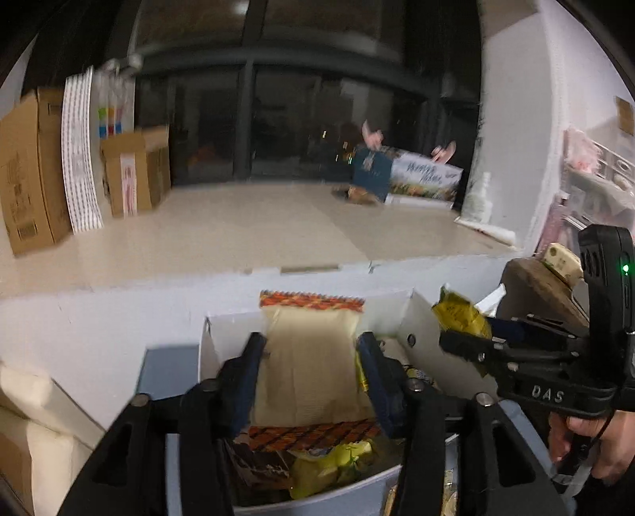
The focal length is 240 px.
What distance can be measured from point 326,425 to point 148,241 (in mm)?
434

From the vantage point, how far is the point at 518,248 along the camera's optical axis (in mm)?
533

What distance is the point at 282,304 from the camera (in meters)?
0.132

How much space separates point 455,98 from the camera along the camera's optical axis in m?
0.629

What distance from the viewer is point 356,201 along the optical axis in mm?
641

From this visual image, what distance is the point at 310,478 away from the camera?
0.148 m

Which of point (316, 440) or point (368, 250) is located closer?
point (316, 440)

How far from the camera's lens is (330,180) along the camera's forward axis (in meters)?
0.851

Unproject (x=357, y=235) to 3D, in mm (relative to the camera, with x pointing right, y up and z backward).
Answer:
(84, 75, -454)

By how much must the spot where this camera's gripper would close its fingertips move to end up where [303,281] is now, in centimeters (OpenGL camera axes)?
(-1.4, 2.6, -21.5)

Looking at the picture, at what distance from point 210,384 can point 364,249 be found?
1.184 feet

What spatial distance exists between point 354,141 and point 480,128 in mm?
471

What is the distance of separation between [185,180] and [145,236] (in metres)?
0.413

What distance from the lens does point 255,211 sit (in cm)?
51.9

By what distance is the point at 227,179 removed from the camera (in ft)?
2.447

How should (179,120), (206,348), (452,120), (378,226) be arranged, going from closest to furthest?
(206,348), (378,226), (179,120), (452,120)

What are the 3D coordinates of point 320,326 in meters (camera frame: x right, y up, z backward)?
(0.004, -0.027, -0.124)

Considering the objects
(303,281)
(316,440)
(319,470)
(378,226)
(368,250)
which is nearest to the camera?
(316,440)

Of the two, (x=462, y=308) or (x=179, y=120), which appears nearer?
(x=462, y=308)

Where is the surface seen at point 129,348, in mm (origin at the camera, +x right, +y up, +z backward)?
(-315, -126, -319)

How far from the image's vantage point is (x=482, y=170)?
60.7 centimetres

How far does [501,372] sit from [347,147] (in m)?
0.864

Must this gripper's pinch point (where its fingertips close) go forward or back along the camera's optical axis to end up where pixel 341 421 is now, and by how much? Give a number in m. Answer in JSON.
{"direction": "back", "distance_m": 0.033}

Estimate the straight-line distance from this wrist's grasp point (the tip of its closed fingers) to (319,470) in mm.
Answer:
128

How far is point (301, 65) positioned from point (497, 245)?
2.654 ft

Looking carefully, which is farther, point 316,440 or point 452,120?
point 452,120

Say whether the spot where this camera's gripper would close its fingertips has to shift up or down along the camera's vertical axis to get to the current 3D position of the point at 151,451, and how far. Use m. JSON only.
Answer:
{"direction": "down", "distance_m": 0.019}
